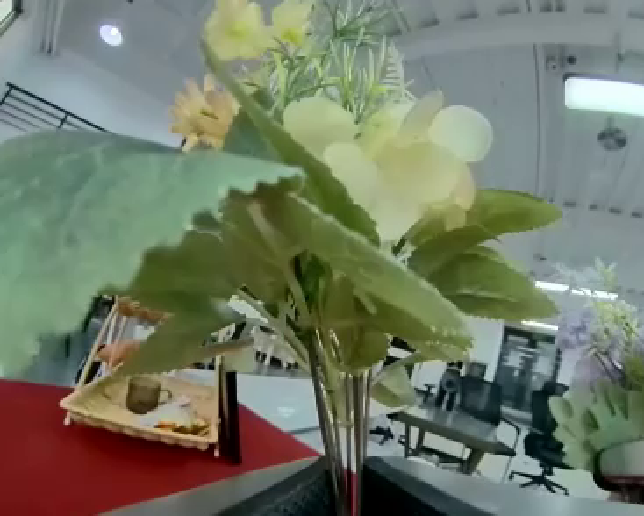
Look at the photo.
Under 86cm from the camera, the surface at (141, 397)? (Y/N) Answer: Y
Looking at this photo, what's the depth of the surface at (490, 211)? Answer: The surface at (490, 211) has a depth from the camera of 9.9cm.
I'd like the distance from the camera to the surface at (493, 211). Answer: In camera coordinates, the surface at (493, 211) has a depth of 9.9cm.
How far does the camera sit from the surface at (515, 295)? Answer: The estimated depth of the surface at (515, 295) from the camera is 9.4cm.
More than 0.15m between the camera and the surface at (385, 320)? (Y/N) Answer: N
